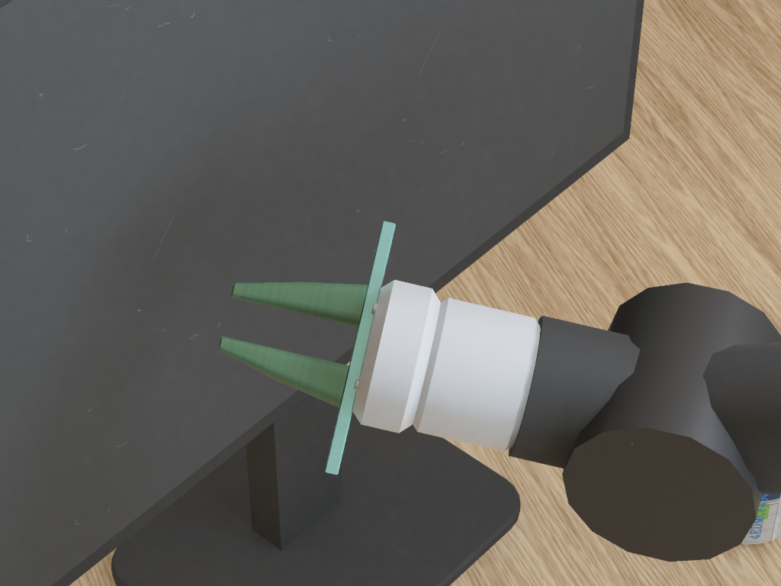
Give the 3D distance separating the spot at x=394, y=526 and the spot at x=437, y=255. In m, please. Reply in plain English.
From the spot at x=394, y=526 to the spot at x=437, y=255 it is 0.18 m.

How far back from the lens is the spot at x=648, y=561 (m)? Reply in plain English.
Seen from the camera, the spot at x=648, y=561 lies at a depth of 1.23 m.

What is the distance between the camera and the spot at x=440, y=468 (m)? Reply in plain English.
The spot at x=440, y=468 has a depth from the camera of 1.27 m.

